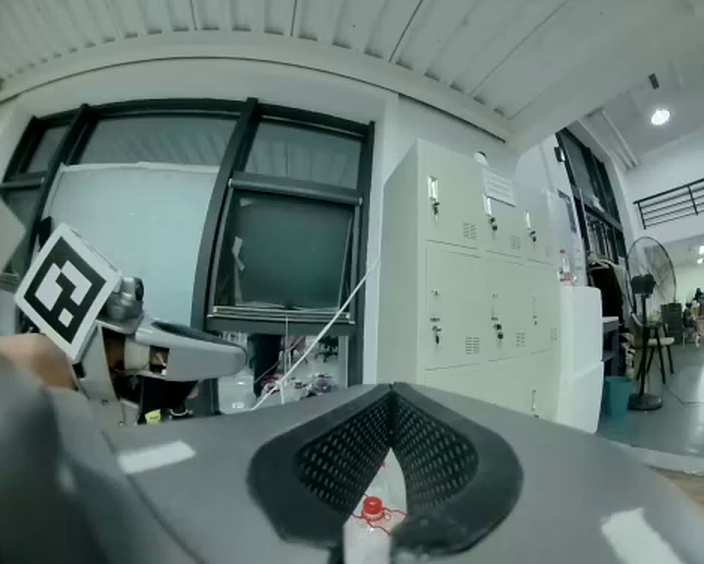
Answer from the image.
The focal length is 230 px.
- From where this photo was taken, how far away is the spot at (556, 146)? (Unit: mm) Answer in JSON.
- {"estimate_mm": 1894}
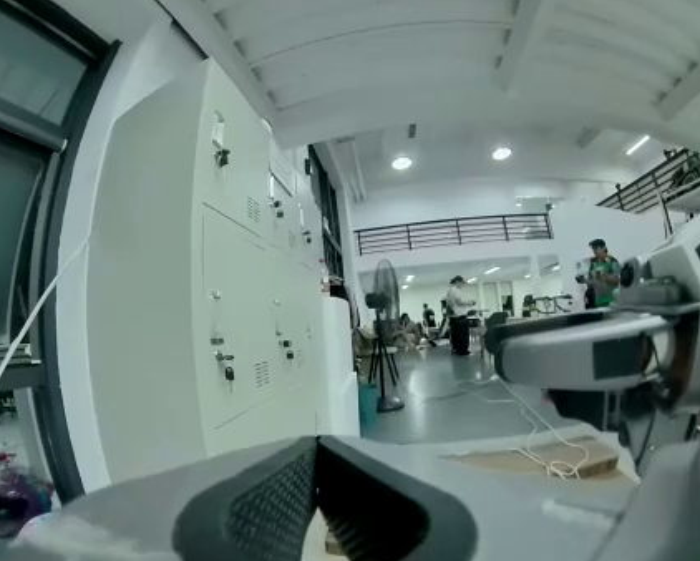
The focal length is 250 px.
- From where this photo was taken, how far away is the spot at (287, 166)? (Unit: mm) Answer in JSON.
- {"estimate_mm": 984}
